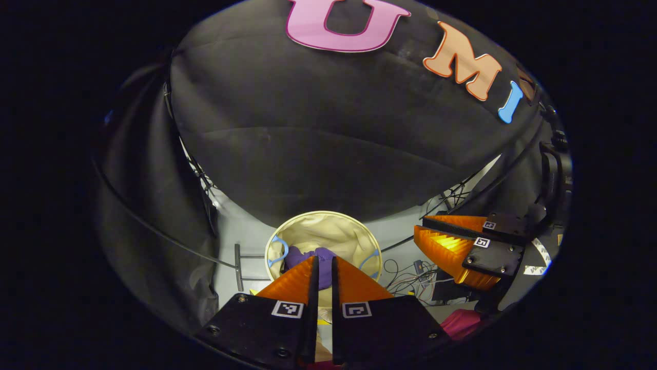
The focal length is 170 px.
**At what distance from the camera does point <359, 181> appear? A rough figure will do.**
58 centimetres

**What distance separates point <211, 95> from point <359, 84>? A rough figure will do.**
39 centimetres

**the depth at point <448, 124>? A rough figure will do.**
42 centimetres

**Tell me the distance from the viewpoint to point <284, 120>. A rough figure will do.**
38 centimetres

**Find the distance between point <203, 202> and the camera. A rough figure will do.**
48 centimetres

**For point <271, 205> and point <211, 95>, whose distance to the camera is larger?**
point <271, 205>

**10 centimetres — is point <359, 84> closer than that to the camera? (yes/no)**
no

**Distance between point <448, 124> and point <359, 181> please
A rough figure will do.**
41 centimetres

